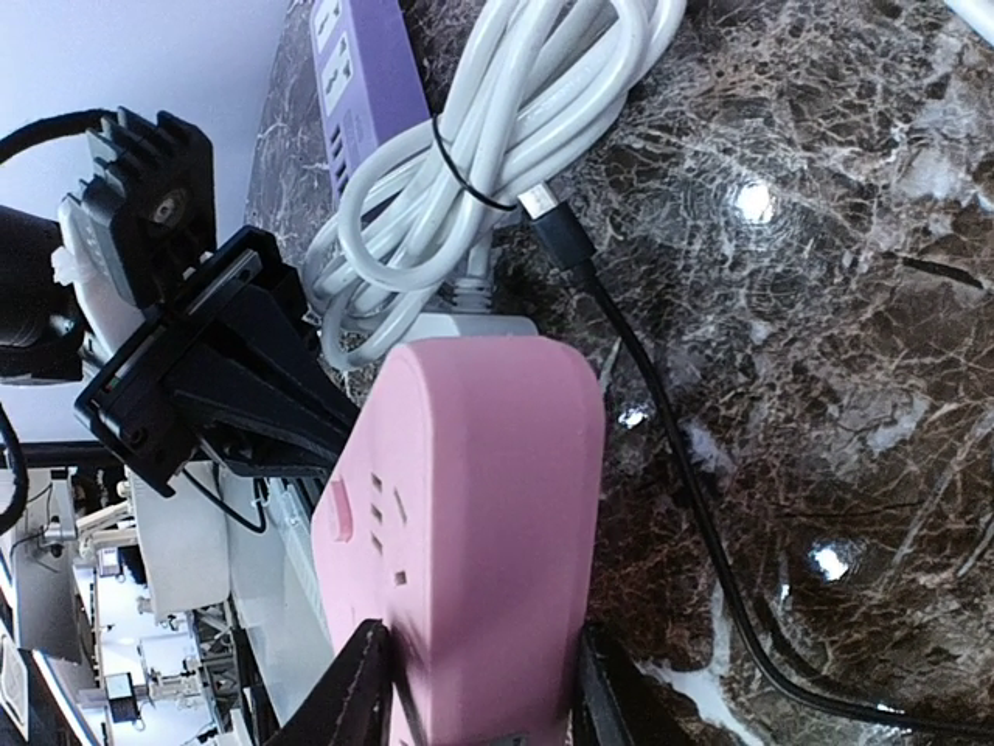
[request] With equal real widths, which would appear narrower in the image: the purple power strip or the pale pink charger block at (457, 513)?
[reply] the purple power strip
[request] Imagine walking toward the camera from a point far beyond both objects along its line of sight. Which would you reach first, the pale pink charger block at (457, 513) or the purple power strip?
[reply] the purple power strip
